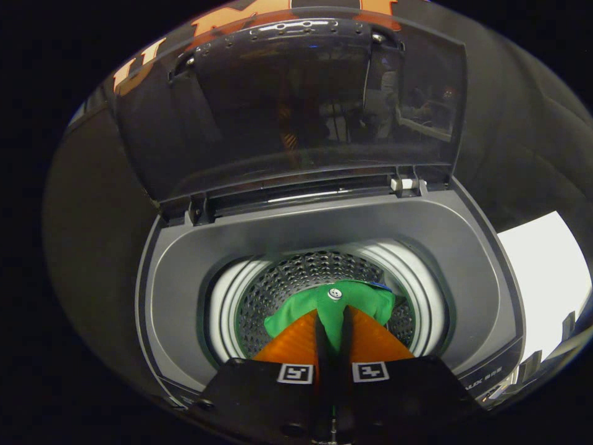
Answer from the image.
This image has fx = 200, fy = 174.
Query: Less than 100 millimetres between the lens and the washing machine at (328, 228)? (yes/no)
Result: No
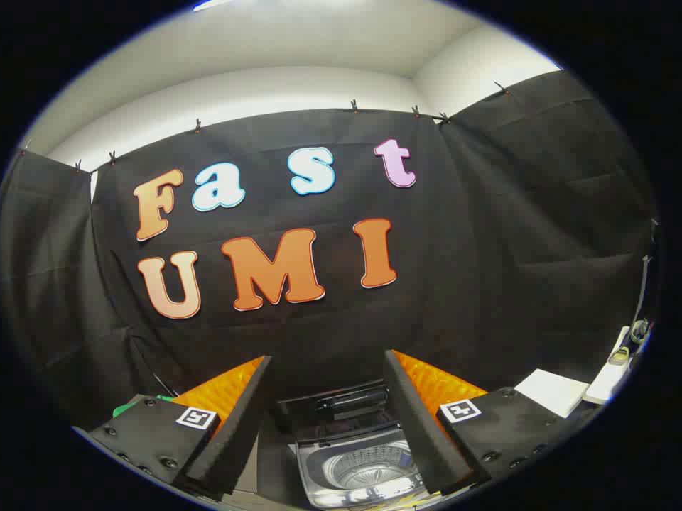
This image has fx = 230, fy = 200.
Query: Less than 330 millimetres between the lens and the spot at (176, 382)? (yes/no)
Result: No
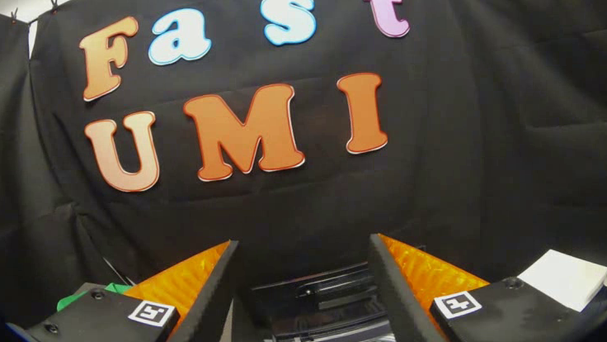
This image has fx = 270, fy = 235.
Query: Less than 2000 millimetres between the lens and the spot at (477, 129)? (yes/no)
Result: Yes
